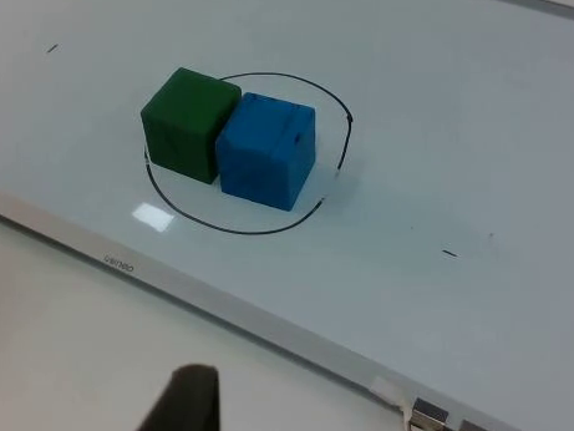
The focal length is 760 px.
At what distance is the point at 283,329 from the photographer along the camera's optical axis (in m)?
0.45

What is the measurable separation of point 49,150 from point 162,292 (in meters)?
0.15

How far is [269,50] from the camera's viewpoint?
2.010 feet

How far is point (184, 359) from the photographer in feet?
1.43

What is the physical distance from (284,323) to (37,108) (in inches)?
10.53

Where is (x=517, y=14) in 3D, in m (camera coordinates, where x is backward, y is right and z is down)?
(-0.637, 0.188, -0.165)

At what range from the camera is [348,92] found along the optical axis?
578mm

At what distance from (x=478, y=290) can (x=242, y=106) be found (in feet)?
0.61

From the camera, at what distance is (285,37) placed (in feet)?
2.04

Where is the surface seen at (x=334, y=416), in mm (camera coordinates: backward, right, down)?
(-414, 25, 109)

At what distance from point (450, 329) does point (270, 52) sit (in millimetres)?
278

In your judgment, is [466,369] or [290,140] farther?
[290,140]

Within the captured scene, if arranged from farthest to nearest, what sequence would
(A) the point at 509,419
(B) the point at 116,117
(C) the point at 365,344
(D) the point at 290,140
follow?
(B) the point at 116,117
(D) the point at 290,140
(C) the point at 365,344
(A) the point at 509,419

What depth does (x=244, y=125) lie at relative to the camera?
1.579 feet

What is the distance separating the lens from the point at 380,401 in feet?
1.38

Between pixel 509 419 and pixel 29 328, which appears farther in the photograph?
pixel 29 328

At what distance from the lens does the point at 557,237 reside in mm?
489

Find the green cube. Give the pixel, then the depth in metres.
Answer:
(187, 121), 0.487 metres
